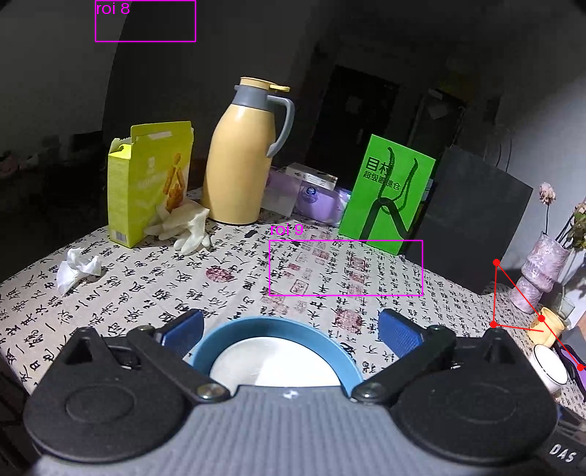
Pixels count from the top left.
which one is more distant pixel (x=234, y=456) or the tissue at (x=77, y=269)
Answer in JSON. {"answer": "tissue at (x=77, y=269)"}
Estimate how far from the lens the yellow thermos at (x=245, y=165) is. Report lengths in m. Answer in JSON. {"answer_m": 0.557}
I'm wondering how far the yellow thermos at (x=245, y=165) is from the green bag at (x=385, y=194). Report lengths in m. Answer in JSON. {"answer_m": 0.363}
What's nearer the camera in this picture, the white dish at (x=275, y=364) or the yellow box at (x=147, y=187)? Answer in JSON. {"answer": "white dish"}
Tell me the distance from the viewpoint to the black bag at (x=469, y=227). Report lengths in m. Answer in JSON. {"answer_m": 0.622}
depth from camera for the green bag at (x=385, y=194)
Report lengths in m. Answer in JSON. {"answer_m": 0.680}
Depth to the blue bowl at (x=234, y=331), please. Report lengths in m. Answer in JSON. {"answer_m": 0.256}
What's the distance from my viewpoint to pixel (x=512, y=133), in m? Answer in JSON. {"answer_m": 1.476}
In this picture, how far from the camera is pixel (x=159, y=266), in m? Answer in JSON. {"answer_m": 0.407}
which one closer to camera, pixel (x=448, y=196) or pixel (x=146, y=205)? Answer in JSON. {"answer": "pixel (x=146, y=205)"}
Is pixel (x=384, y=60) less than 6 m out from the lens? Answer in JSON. {"answer": true}
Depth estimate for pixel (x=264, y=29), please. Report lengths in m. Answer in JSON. {"answer_m": 2.308}
